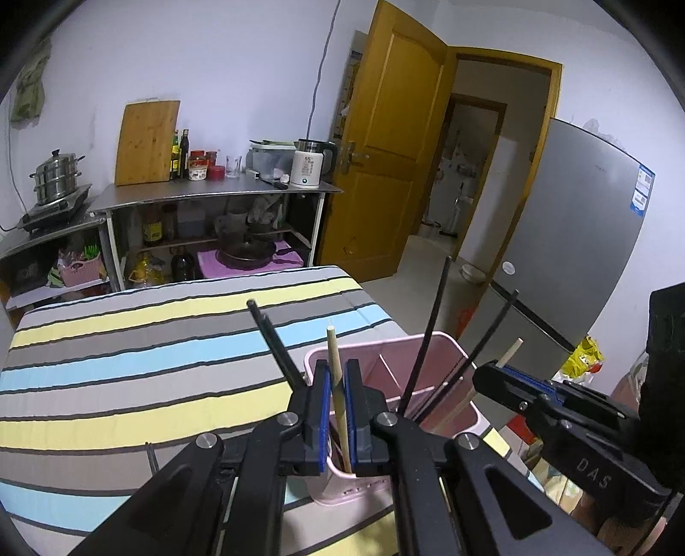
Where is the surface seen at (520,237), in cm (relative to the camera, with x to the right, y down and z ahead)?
(70.9, -24.2, 83.6)

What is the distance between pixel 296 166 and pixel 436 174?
2.677 metres

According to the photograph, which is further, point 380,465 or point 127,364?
point 127,364

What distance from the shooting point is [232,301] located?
0.432m

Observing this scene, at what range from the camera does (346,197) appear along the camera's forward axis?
4.707 ft

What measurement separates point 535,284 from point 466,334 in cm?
43.2

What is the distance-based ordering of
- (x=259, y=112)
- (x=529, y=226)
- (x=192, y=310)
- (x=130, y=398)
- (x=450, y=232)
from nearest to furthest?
1. (x=130, y=398)
2. (x=192, y=310)
3. (x=529, y=226)
4. (x=259, y=112)
5. (x=450, y=232)

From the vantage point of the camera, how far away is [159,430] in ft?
0.712

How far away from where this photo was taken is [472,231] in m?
2.656

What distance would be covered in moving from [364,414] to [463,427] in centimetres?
19.1

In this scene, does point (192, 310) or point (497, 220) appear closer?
point (192, 310)

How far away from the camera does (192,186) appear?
972mm

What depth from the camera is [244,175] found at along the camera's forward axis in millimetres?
1260

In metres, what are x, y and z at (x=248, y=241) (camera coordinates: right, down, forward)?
(-0.455, -0.283, 1.232)

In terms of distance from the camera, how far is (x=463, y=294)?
88.20 inches

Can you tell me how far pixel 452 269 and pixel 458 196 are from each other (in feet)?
5.218

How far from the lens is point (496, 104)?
72.86 inches
